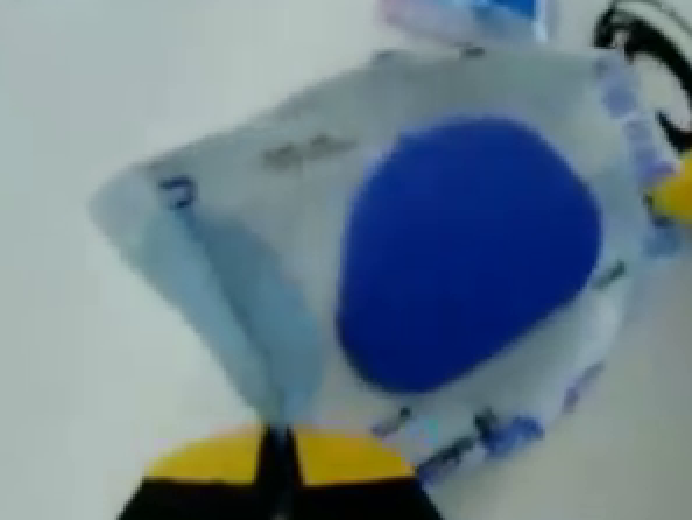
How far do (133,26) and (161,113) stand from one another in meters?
0.059

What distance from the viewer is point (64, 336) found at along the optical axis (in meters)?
0.188

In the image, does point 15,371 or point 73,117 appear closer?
point 15,371

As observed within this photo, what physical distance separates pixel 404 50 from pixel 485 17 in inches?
1.87

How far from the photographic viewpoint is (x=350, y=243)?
0.159 meters

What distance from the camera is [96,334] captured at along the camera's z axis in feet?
0.627

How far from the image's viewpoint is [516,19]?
8.90 inches

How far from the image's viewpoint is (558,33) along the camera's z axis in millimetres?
264

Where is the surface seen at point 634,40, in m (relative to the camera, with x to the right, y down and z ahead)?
(0.201, -0.139, 0.269)

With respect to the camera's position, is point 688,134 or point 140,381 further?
point 688,134

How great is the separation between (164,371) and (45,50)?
7.16 inches

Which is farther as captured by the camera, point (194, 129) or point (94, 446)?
point (194, 129)

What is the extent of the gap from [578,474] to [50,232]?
0.280m

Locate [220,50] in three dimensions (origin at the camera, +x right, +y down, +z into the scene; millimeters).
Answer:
(-61, -105, 227)

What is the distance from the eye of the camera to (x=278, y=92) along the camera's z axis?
22.7cm

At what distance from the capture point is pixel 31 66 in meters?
0.209

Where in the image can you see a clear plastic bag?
(436, 257)

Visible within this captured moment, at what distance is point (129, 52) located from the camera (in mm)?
219
